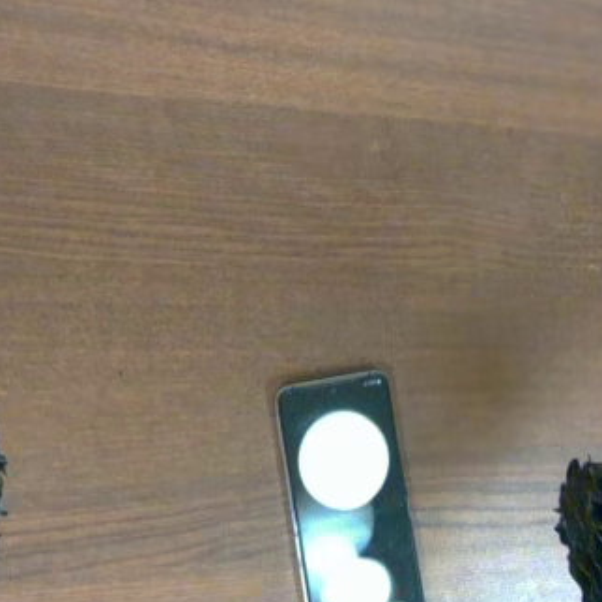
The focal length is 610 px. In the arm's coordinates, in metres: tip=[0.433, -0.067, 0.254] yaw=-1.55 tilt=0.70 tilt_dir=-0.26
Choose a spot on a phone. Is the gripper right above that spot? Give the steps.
Phone: at (348, 488)
Going straight down, the gripper lands at: (180, 427)
Offset right in the image: about 0.101 m
Offset up in the image: about -0.035 m
Image right, in the arm's axes = (cos(yaw), sin(yaw)) = (cos(-1.55), sin(-1.55)) = (0.021, -1.000)
Image up, in the arm's axes = (-sin(yaw), cos(yaw)) = (1.000, 0.021)
Move = offset right * image right + offset up * image up = 0.101 * (0.021, -1.000) + (-0.035) * (1.000, 0.021) = (-0.033, -0.102) m
New position = tip + move = (0.433, -0.067) + (-0.033, -0.102) = (0.400, -0.169) m
Distance to move = sqrt((-0.033)^2 + (-0.102)^2) = 0.107 m
Lined up (within 0.02 m)? 0.107 >= 0.02, so no
